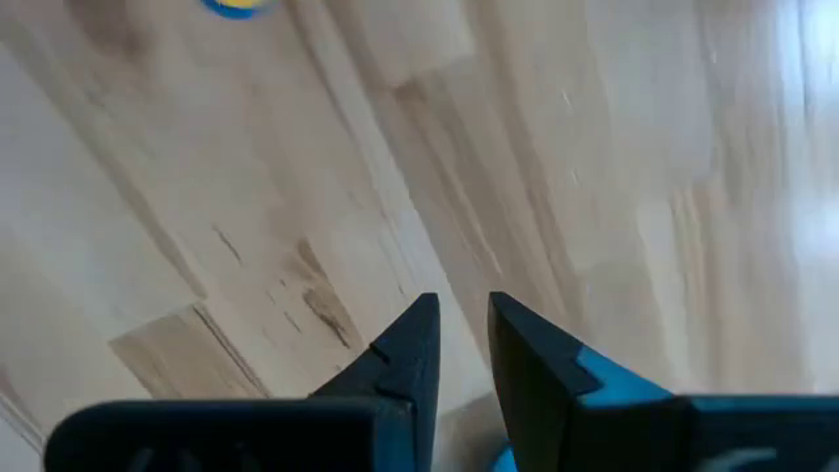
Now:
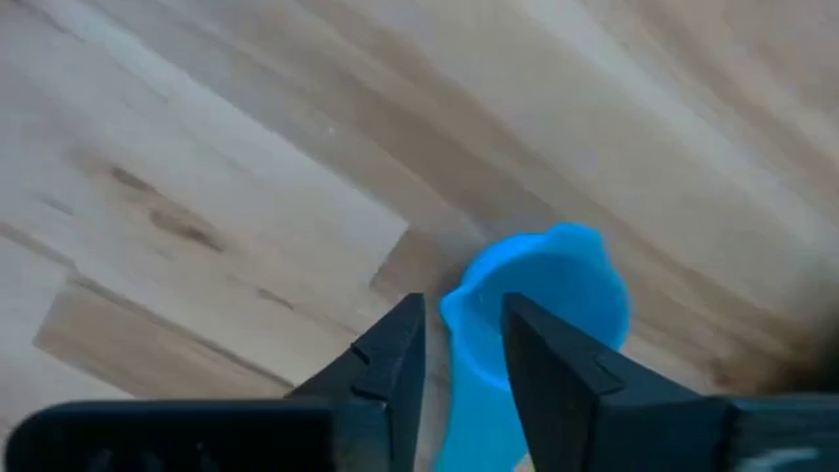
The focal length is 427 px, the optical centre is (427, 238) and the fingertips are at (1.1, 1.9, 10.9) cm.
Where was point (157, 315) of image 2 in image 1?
[253, 371]
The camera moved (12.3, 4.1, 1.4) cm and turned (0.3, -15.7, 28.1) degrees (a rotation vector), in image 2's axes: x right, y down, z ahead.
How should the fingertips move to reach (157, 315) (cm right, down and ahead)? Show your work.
In image 1: (253, 371)
Lens distortion: small
Without the rotation = (253, 371) rotated by (-0.3, 15.7, -28.1) degrees = (452, 403)
Disparity in x = 452 - 157 = 295 px
Pixels from centre = 452 - 427 = 25 px
Depth = (focal length * move right - pixels from centre * move ahead) / disparity = (427 * 12.3 - 25 * 1.4) / 295 = (5252.1 - 35) / 295 = 5217.1 / 295 = 17.7 cm
Right of the camera = (x - centre x) * depth / focal length = (157 - 427) * 17.7 / 427 = -11.2 cm
Down from the camera = (y - centre y) * depth / focal length = (315 - 238) * 17.7 / 427 = 3.2 cm
Offset = (right, down, depth) - fingertips = (-11.2, 3.2, 17.7) - (1.1, 1.9, 10.9) = (-12.3, 1.3, 6.8) cm
Would the fingertips close on that exact spot? no
